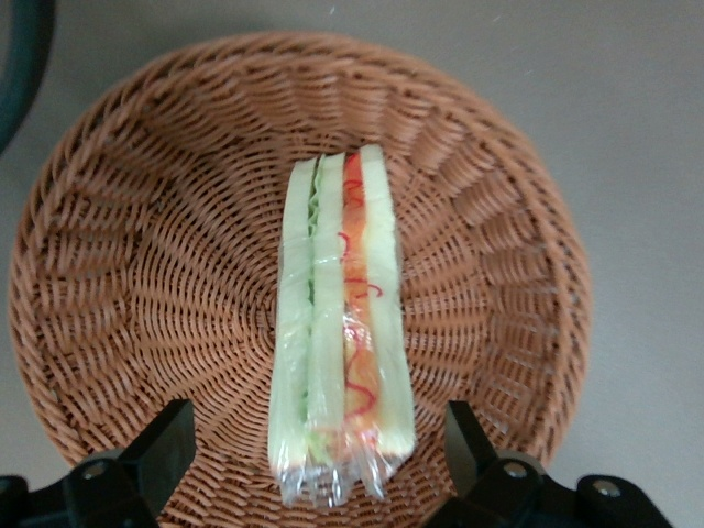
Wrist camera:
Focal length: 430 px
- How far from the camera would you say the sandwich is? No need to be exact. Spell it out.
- Fifteen centimetres
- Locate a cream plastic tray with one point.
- Not in this picture
